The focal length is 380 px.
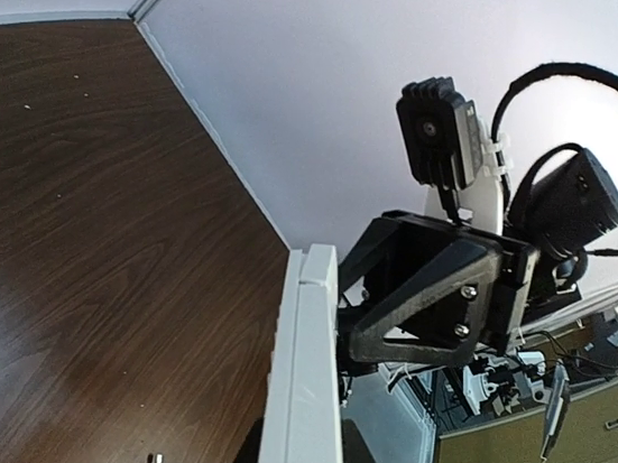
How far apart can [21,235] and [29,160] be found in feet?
0.33

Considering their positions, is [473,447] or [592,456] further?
[473,447]

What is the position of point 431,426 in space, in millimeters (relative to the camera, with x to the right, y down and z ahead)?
(350, 551, 937)

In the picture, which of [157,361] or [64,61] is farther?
[64,61]

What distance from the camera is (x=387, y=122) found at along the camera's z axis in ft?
2.13

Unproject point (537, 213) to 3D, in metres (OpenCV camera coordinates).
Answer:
(0.149, -0.012, 0.215)

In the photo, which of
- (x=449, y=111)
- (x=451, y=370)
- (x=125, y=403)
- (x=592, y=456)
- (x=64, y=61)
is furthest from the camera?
(x=592, y=456)

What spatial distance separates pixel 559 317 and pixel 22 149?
970 millimetres

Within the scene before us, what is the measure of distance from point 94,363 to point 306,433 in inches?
14.56

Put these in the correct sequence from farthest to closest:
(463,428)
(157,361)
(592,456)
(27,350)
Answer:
(463,428) > (592,456) > (157,361) > (27,350)

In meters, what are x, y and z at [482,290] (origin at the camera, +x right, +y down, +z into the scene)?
(0.084, 0.028, 0.168)

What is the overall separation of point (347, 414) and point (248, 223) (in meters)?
0.40

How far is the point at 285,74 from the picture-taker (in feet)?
2.17

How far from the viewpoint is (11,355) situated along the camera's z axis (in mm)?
267

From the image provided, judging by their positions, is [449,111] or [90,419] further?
[90,419]

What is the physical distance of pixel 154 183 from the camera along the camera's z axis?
523 mm

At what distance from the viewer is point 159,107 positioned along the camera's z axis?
0.60 meters

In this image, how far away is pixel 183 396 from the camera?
0.41m

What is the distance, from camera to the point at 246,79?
0.69 m

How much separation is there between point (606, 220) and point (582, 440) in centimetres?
281.0

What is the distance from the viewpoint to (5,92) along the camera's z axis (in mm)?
352

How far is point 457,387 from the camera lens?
48.72 inches

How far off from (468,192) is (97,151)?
1.529 ft
